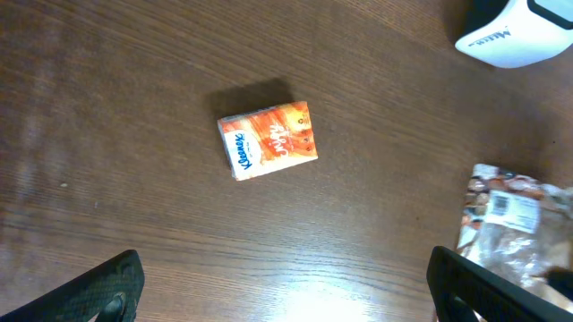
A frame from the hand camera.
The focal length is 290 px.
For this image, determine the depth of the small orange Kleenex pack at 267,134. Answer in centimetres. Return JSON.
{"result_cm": 24.1}
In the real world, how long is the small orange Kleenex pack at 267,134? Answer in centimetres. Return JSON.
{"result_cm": 7.4}
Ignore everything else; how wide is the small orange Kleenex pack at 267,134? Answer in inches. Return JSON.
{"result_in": 2.0}
